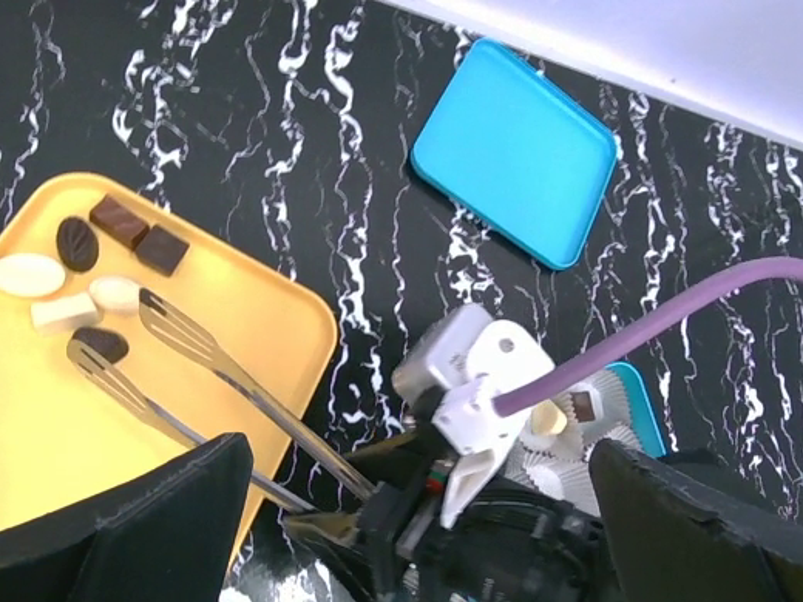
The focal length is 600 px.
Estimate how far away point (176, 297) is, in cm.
42.1
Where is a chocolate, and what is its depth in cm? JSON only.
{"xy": [108, 215], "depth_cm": 40.2}
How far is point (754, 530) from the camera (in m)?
0.089
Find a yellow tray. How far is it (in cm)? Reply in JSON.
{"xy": [30, 440], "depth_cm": 36.6}
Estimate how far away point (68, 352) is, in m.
0.381
